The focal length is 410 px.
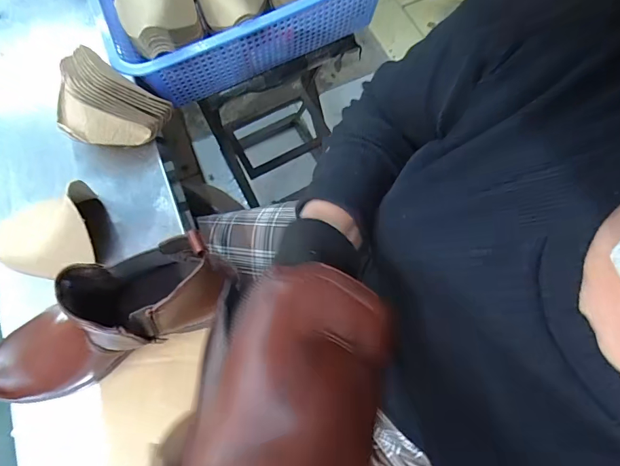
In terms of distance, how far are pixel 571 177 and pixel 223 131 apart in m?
0.94

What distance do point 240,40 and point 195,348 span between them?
400mm

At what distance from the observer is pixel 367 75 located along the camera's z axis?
147.6 cm

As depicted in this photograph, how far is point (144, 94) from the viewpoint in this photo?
50.6cm

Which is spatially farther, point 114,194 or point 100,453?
point 114,194

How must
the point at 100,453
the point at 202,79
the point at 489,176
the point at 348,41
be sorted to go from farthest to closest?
the point at 348,41 > the point at 202,79 > the point at 100,453 > the point at 489,176

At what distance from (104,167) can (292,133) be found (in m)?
0.89

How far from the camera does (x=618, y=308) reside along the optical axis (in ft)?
0.58

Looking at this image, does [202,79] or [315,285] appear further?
[202,79]

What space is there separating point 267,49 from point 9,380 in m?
0.52

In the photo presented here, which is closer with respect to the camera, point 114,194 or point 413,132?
point 413,132

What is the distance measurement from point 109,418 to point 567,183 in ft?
1.52

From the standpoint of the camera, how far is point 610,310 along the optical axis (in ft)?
0.59

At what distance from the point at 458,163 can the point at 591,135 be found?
65 mm

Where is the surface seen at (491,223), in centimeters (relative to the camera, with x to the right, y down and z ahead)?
(9.0, -0.6, 20.8)

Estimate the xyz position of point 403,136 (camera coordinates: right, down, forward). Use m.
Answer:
(0.072, -0.076, 0.312)

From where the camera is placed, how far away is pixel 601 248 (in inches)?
6.94

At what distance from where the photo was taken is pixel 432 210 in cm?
24.3

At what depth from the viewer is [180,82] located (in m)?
0.57

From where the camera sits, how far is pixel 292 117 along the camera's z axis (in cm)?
132.7

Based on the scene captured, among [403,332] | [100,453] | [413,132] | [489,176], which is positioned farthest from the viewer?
[100,453]

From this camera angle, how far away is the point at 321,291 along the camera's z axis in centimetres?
21.4

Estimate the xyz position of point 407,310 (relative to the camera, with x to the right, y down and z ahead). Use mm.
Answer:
(62, 48, 269)
